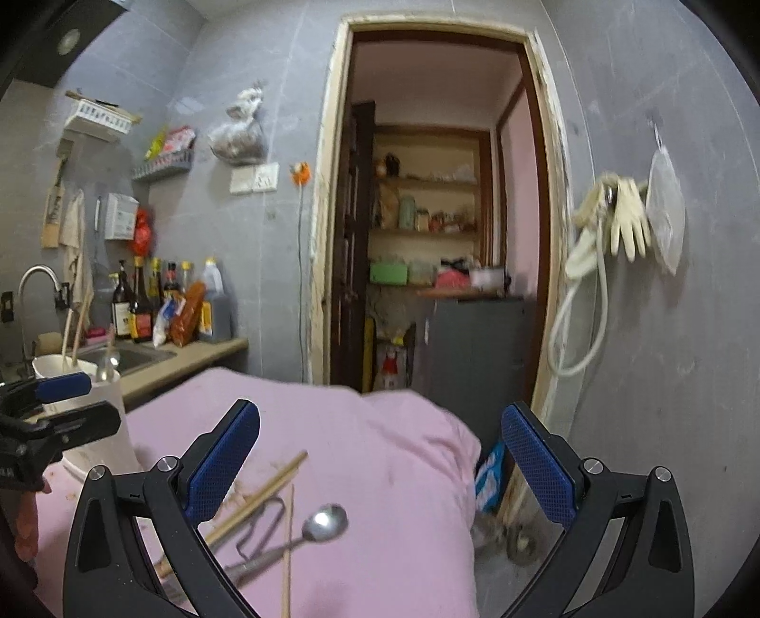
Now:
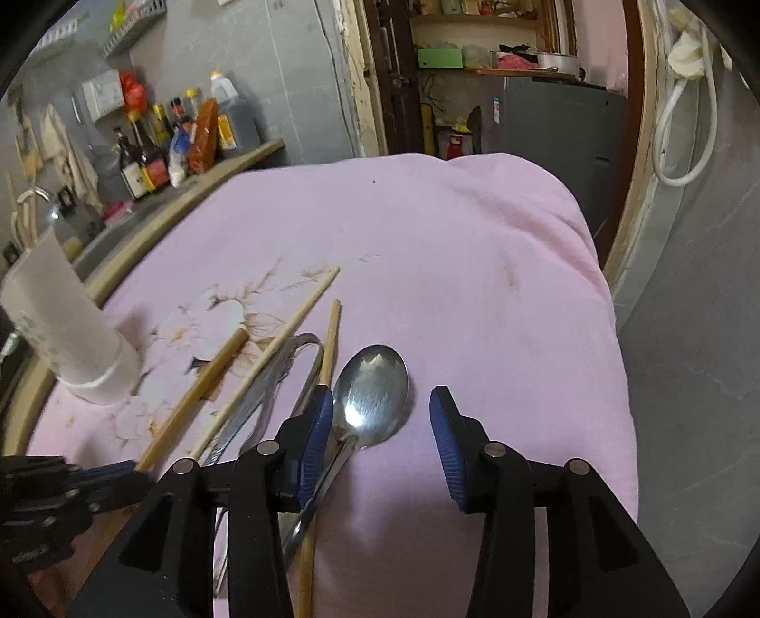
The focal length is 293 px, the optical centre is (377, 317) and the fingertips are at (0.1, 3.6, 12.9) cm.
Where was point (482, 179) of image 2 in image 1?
[388, 417]
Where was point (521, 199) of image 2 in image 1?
[410, 431]
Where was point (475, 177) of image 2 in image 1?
[384, 414]
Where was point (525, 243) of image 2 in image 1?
[407, 459]
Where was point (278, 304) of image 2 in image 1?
[255, 478]
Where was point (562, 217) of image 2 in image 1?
[439, 438]
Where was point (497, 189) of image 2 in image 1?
[396, 425]
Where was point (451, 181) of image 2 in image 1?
[368, 414]
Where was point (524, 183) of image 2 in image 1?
[416, 417]
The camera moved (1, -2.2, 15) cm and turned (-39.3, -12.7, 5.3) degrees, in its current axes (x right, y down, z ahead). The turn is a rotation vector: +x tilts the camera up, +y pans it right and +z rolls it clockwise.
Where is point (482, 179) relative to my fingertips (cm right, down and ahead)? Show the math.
In image 1: (388, 417)
Lens distortion: too large to triangulate
Estimated depth ≈ 24.4 cm
Right of the camera ≈ 10.0 cm
Down from the camera ≈ -13.1 cm
Offset = (right, down, depth) − fingertips = (10.0, -13.1, 24.4) − (0.1, 3.6, 12.9) = (9.9, -16.7, 11.5) cm
Is that point where the fingertips would close? no
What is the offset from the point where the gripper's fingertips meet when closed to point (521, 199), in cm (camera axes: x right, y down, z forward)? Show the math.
In image 1: (410, 431)
Lens distortion: too large to triangulate
Estimated depth ≈ 21.0 cm
Right of the camera ≈ 12.1 cm
Down from the camera ≈ -9.9 cm
Offset = (right, down, depth) − fingertips = (12.1, -9.9, 21.0) − (0.1, 3.6, 12.9) = (12.0, -13.5, 8.1) cm
Is that point where the fingertips would close? no
